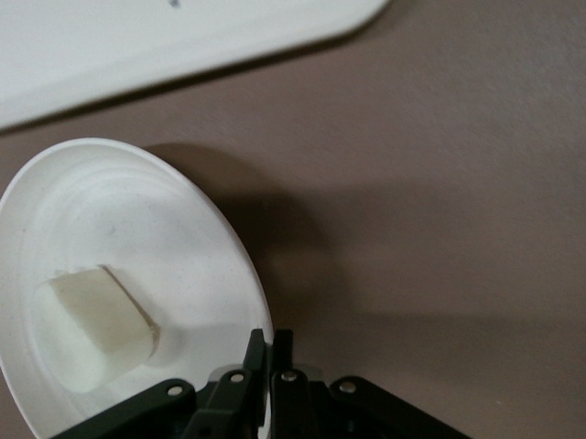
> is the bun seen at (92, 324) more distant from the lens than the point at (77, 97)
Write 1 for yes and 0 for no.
0
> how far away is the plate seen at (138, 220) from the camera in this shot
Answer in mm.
188 millimetres
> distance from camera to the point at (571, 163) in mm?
137 millimetres
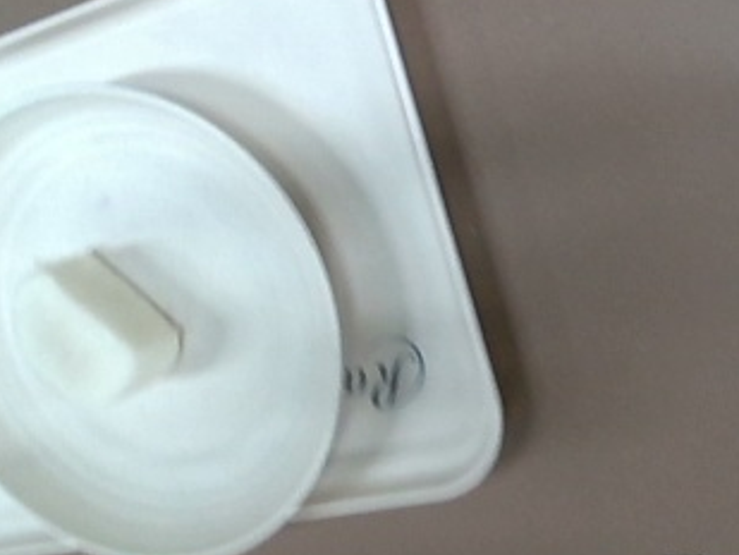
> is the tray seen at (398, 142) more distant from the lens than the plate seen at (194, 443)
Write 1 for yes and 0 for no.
0
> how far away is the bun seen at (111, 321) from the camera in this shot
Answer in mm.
367 millimetres
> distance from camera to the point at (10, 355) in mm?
440 millimetres
